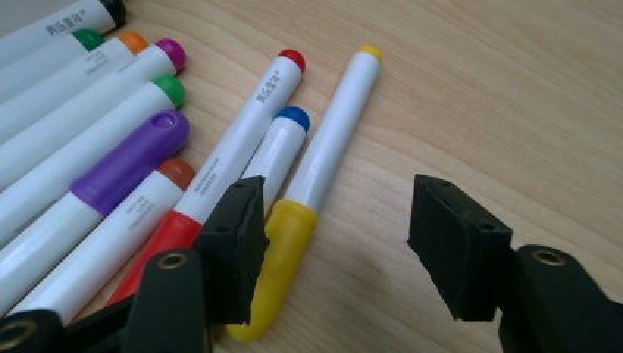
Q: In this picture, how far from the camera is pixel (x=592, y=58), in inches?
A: 7.0 in
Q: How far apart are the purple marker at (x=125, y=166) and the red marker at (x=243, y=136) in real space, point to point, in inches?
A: 1.7 in
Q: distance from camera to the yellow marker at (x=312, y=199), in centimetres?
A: 11.7 cm
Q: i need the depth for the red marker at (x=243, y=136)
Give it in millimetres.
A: 124 mm
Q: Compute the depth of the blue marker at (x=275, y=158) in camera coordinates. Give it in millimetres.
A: 122 mm
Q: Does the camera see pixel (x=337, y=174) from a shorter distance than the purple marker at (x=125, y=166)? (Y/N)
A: N
